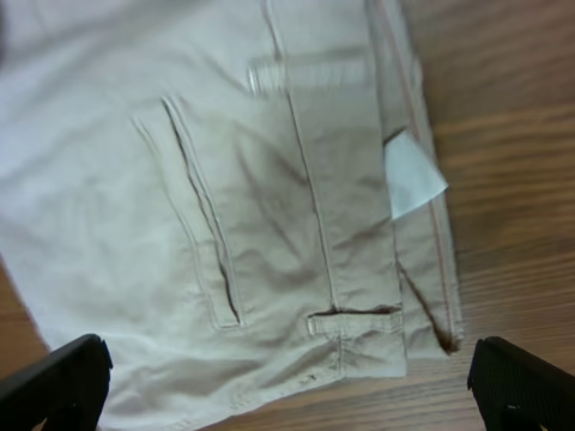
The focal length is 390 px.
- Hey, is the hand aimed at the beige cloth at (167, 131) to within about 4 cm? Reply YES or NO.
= NO
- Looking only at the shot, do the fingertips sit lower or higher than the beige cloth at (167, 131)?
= lower
